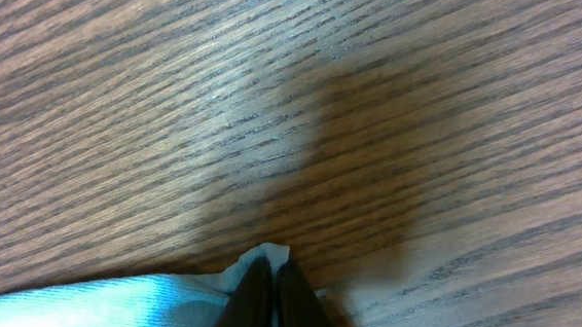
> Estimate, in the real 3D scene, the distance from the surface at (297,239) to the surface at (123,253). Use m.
0.055 meters
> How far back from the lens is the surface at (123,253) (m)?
0.102 meters
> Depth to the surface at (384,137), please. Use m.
0.087 meters
